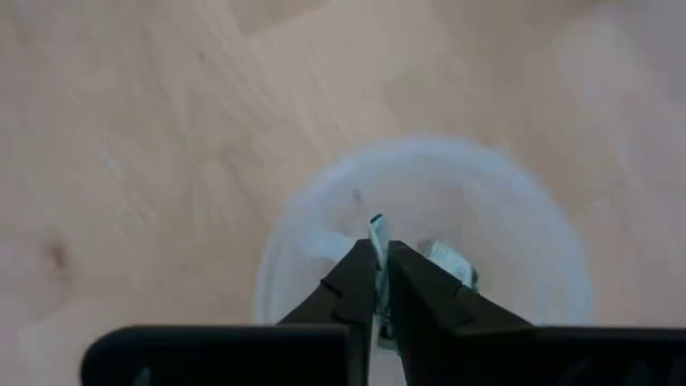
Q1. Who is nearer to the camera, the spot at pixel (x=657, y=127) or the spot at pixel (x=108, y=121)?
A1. the spot at pixel (x=108, y=121)

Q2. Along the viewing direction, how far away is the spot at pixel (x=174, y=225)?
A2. 15.8 cm

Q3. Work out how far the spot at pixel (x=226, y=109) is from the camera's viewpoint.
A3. 16.8 cm

